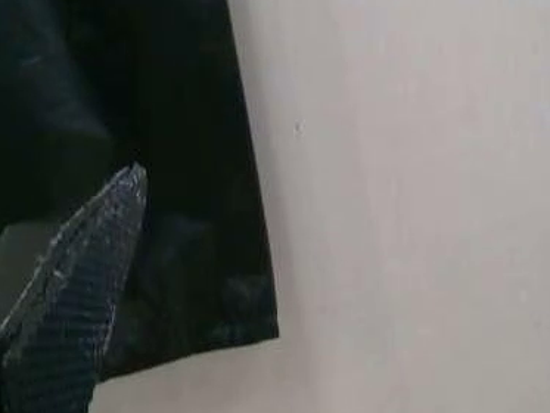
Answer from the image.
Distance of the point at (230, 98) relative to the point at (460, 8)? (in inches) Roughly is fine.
8 in

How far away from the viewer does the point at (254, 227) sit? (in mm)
425 mm

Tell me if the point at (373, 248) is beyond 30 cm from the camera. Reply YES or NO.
YES

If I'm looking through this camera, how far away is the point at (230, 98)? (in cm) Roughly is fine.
41 cm

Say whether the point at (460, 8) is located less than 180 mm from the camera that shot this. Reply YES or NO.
NO

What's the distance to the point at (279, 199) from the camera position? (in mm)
478 mm

